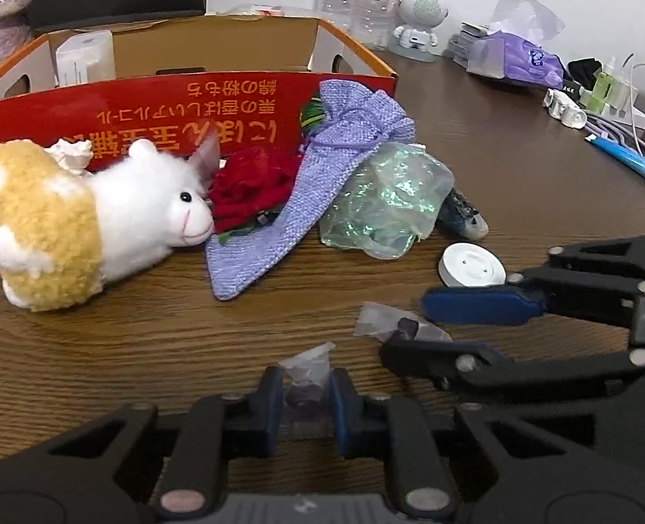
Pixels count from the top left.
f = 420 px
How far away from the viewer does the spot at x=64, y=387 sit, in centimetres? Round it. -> about 15 cm
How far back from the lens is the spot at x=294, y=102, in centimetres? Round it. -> about 28 cm
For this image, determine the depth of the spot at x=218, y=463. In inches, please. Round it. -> about 3 in
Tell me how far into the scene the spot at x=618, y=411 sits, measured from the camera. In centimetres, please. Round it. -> about 9 cm
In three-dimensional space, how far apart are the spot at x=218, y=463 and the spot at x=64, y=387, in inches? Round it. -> about 5 in
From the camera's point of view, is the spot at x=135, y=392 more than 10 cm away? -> yes
